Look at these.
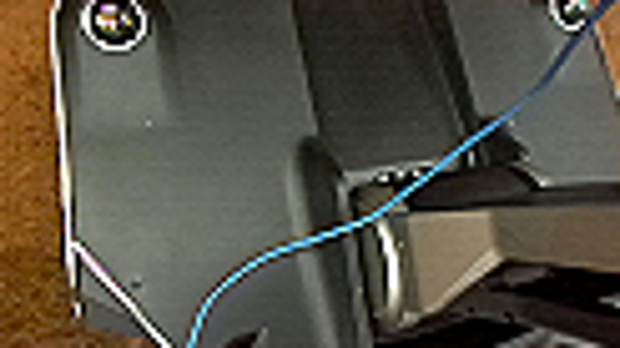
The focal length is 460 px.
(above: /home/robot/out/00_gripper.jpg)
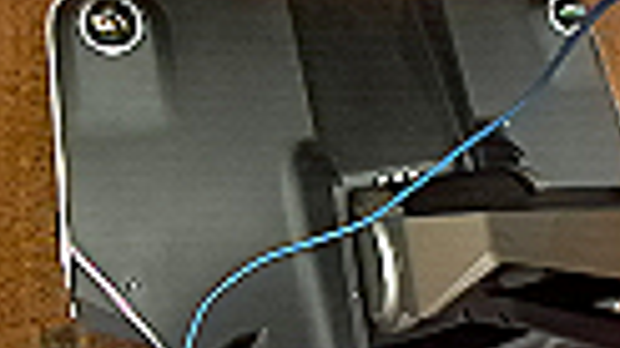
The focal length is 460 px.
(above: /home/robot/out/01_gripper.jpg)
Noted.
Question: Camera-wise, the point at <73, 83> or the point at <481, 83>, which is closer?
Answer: the point at <73, 83>

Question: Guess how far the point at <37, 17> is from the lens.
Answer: roughly 0.670 metres

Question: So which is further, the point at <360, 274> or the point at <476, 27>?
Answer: the point at <476, 27>

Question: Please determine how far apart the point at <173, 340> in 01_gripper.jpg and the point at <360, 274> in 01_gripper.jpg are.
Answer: roughly 0.159 metres

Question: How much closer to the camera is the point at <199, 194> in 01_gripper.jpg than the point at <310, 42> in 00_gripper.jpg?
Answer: 0.090 metres

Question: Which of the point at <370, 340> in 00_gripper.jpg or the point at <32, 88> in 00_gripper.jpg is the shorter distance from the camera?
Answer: the point at <370, 340> in 00_gripper.jpg

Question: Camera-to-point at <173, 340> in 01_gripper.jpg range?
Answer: roughly 0.378 metres

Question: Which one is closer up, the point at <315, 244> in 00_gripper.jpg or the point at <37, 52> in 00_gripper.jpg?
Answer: the point at <315, 244> in 00_gripper.jpg

